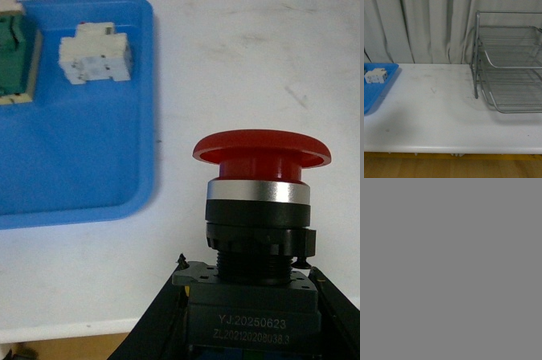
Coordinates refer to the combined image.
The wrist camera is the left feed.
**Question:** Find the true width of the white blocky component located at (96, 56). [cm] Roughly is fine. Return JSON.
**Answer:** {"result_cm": 8}

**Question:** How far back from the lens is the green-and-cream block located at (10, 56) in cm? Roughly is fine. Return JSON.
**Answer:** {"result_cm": 37}

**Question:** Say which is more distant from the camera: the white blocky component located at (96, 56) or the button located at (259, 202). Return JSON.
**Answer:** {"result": "white blocky component"}

